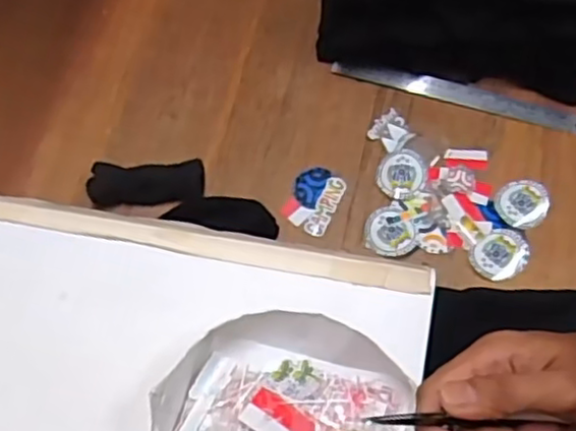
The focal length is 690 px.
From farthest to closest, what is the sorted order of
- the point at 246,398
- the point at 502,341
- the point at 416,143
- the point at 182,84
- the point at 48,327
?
the point at 182,84, the point at 416,143, the point at 48,327, the point at 246,398, the point at 502,341

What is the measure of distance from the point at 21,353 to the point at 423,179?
457 millimetres

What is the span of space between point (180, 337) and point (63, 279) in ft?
0.372

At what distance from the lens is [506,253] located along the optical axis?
752 mm

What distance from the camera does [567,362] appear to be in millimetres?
342

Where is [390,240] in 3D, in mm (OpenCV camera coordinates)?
(117, 29, 771)

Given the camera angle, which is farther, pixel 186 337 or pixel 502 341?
pixel 186 337

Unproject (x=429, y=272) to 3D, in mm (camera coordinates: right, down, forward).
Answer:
(125, 51, 589)

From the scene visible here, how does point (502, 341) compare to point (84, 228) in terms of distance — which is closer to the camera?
point (502, 341)

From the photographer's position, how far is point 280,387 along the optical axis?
54.2 centimetres

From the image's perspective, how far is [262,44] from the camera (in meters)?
0.932

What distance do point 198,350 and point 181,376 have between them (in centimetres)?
2.3

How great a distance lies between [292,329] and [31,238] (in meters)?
0.243

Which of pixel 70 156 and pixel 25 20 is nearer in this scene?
pixel 70 156

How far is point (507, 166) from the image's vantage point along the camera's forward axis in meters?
0.809

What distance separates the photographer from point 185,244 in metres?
0.615

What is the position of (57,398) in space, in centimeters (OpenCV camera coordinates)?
(-17.7, 14.5, 57.2)

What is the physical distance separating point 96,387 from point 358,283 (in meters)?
0.226

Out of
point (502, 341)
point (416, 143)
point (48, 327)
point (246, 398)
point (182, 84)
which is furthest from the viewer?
point (182, 84)

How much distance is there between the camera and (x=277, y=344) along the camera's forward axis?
0.560m

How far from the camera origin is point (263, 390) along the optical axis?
54.2 centimetres

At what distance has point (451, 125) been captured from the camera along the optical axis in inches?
32.79

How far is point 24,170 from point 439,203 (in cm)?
48.5
